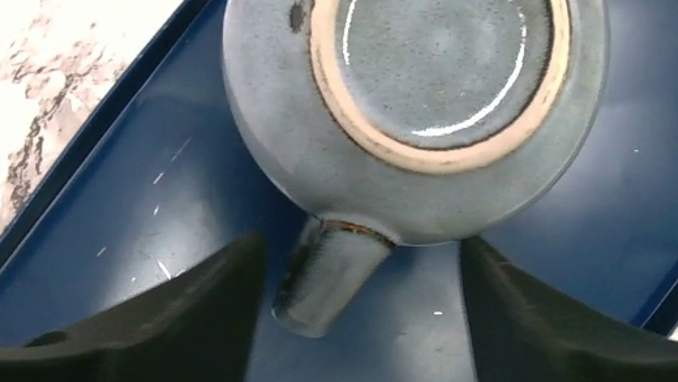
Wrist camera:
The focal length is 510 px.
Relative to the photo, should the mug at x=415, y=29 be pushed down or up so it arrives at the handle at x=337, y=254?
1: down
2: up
1: down
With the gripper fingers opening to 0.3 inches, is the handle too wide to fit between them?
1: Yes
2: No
1: Yes
